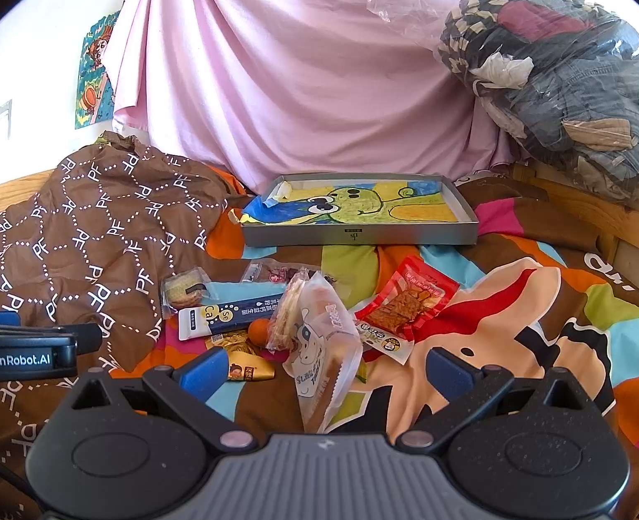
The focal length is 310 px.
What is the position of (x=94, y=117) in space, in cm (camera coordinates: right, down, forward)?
(-68.3, -44.0, 67.8)

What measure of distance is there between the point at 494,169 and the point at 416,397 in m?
0.579

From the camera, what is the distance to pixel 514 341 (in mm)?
237

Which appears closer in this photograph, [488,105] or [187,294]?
[187,294]

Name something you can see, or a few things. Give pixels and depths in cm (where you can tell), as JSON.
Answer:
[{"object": "wrapped round biscuit", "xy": [184, 292], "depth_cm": 36.1}, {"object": "pink curtain", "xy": [304, 90], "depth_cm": 60.8}, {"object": "grey shallow tray", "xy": [358, 236], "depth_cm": 43.1}, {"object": "white toast bag", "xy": [324, 352], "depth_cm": 20.7}, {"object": "red spicy-strip packet", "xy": [408, 298], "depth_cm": 35.3}, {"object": "wooden bed rail", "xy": [590, 211]}]

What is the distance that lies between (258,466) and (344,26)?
2.527ft

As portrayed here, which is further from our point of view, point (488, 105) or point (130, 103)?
point (130, 103)

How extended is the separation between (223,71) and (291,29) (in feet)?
0.596

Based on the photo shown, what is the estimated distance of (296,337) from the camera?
0.281m

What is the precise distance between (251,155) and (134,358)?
1.652ft

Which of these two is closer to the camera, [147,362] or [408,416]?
[408,416]

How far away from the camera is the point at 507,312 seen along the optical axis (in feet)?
0.897

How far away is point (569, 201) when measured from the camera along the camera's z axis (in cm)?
44.8

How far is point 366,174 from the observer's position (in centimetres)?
63.3

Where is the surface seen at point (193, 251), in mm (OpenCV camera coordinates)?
(-196, -15, 453)

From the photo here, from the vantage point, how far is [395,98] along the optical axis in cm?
60.3

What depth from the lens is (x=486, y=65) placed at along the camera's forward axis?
0.390 meters

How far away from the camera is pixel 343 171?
0.648 meters
